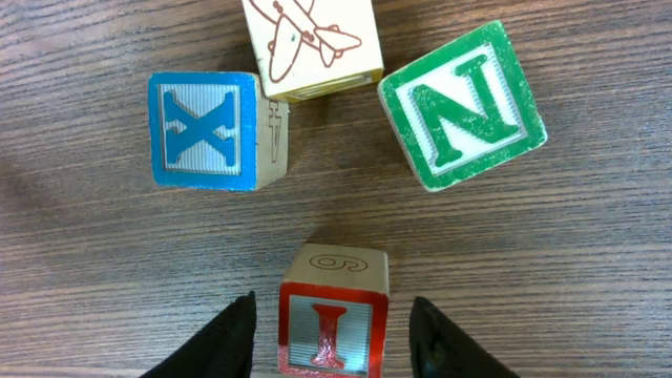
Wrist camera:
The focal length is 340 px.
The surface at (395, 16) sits 4.1 inches from the camera.
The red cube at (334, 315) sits 3.5 inches from the camera.
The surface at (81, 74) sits 4.8 inches from the camera.
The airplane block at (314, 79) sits 3.2 inches from the camera.
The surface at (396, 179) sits 4.4 inches from the camera.
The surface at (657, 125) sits 3.9 inches from the camera.
